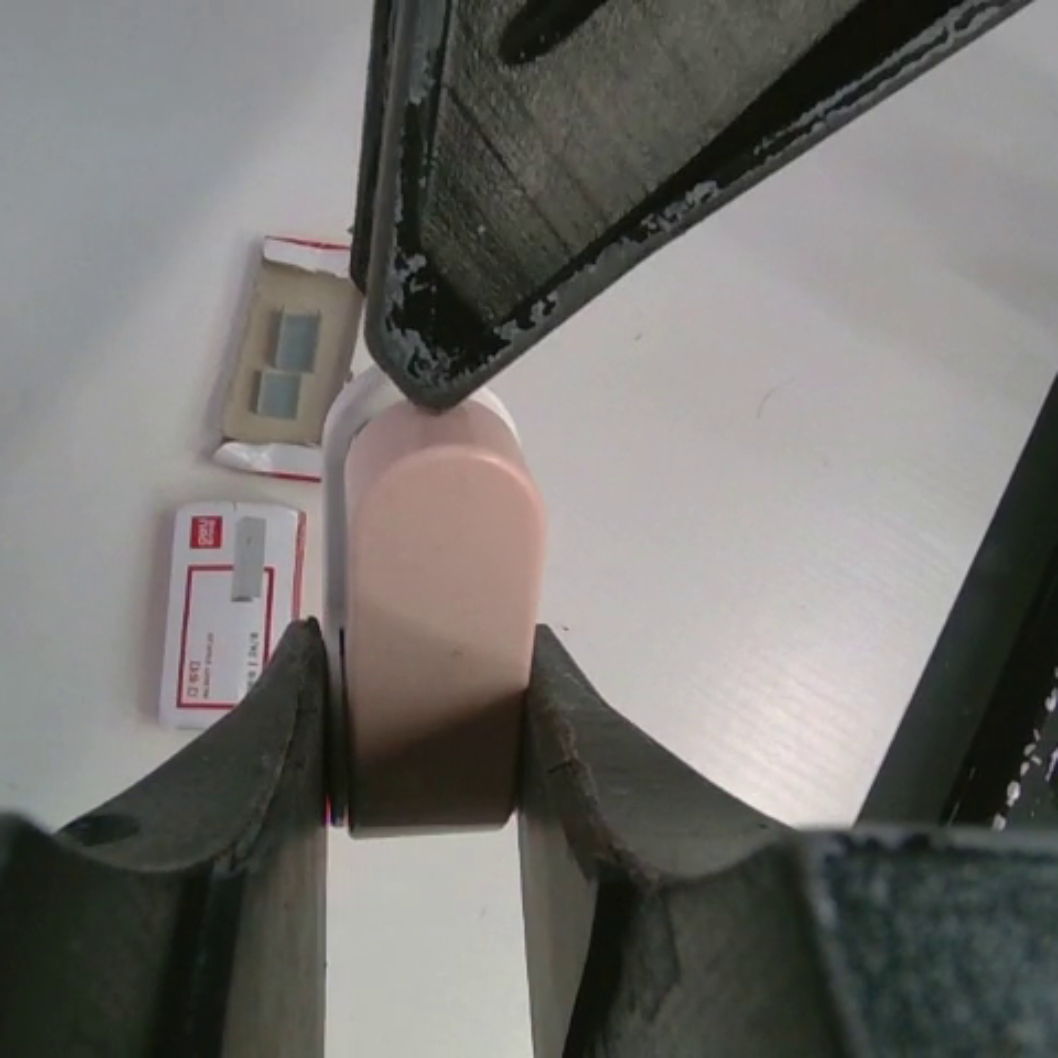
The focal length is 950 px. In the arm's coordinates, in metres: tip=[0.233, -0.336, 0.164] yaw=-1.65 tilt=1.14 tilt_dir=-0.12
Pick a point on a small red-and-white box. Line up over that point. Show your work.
Small red-and-white box: at (234, 600)
Where the gripper would land: (432, 647)
Offset right in the image ≈ -0.049 m
Offset up in the image ≈ 0.033 m
Image right, in the arm's axes = (cos(yaw), sin(yaw)) = (cos(-1.65), sin(-1.65)) = (-0.079, -0.997)
Image up, in the arm's axes = (-sin(yaw), cos(yaw)) = (0.997, -0.079)
Move = offset right × image right + offset up × image up = -0.049 × (-0.079, -0.997) + 0.033 × (0.997, -0.079) = (0.037, 0.046) m
New position = tip + move = (0.233, -0.336) + (0.037, 0.046) = (0.270, -0.290) m
Length of the move = √(0.037² + 0.046²) = 0.059 m
Lined up to begin with (within 0.02 m)? 0.059 ≥ 0.02, so no
